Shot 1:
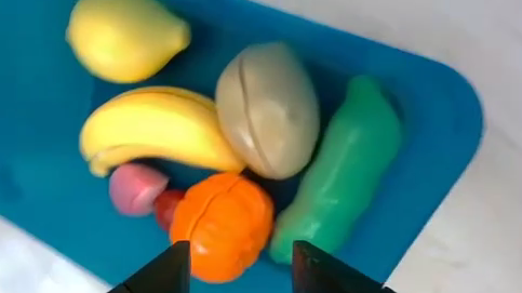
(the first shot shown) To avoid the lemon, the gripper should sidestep right.
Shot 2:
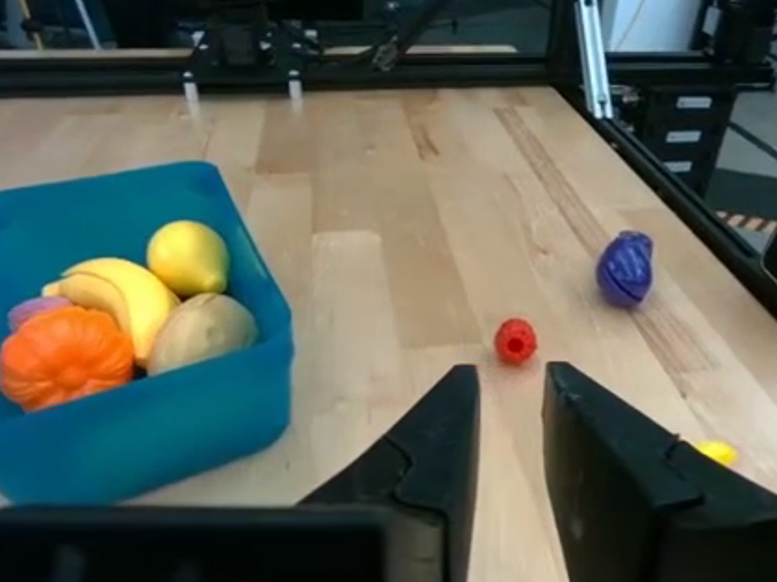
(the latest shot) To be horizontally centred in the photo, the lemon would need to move right.
